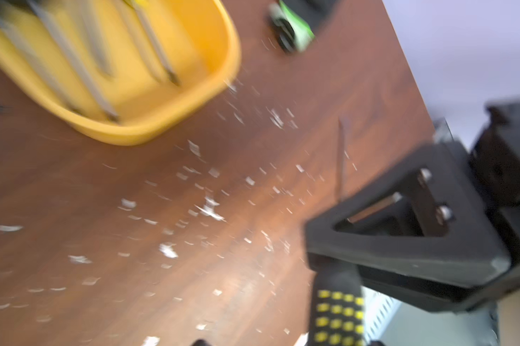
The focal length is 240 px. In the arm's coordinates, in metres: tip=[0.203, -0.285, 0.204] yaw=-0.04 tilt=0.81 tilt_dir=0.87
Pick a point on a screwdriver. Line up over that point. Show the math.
Screwdriver: at (338, 325)
Spot straight below the gripper: (189, 282)
Gap right in the image: about 0.019 m
Gap up in the image: about 0.006 m (as if seen from straight overhead; perspective puts the point's pixel below the landing spot)
Image right, in the arm's axes = (cos(yaw), sin(yaw)) = (cos(-0.04), sin(-0.04)) = (0.999, -0.040)
Image up, in the arm's axes = (-sin(yaw), cos(yaw)) = (0.040, 0.999)
Move = gap right * image right + gap up * image up = 0.019 * (0.999, -0.040) + 0.006 * (0.040, 0.999) = (0.019, 0.005) m
Goal = tip + move = (0.203, -0.285) + (0.019, 0.005) = (0.222, -0.280) m
Length of the move = sqrt(0.019^2 + 0.005^2) = 0.01965 m
Lined up to begin with (within 0.02 m)? 0.01965 < 0.02, so yes
